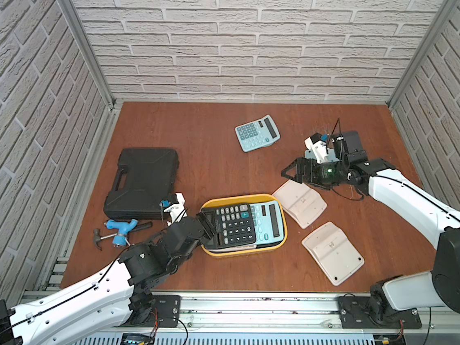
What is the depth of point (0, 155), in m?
0.684
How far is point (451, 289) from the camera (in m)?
0.451
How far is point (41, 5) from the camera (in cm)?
82.8
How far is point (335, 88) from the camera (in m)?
1.221
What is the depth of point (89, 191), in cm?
99.2
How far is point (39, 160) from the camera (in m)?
0.826
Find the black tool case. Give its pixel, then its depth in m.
(145, 177), 0.945 m
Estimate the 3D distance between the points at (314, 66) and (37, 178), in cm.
98.4
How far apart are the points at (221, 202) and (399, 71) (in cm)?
85.0
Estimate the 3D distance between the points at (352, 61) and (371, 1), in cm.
23.2
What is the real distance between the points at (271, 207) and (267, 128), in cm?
33.8
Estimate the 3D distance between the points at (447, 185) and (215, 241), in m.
0.756
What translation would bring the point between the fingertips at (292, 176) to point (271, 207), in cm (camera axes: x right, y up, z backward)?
-5.9, -9.3, -1.1
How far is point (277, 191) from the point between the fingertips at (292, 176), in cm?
12.8
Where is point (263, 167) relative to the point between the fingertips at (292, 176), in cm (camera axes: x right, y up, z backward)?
-7.0, 0.4, -17.7
